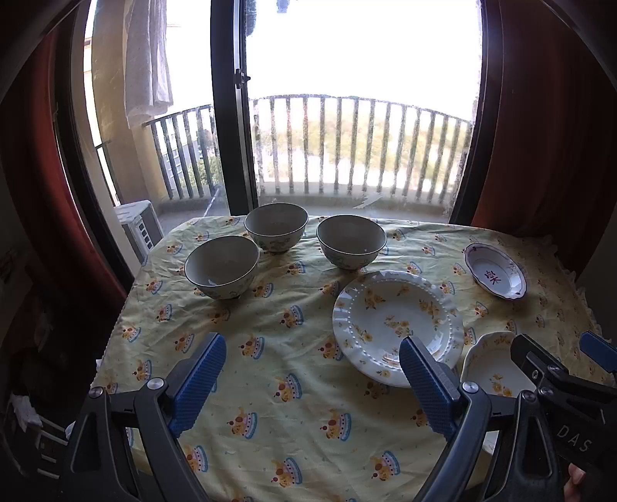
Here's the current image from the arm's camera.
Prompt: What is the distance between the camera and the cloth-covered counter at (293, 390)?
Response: ~11 in.

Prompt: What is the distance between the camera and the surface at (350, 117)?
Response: ~23 in.

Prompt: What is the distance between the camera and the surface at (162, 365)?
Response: ~11 in.

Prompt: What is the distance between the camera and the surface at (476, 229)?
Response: ~22 in.

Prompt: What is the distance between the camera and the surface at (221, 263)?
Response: ~16 in.

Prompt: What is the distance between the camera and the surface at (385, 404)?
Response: ~10 in.

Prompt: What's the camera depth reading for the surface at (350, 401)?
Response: ~11 in.

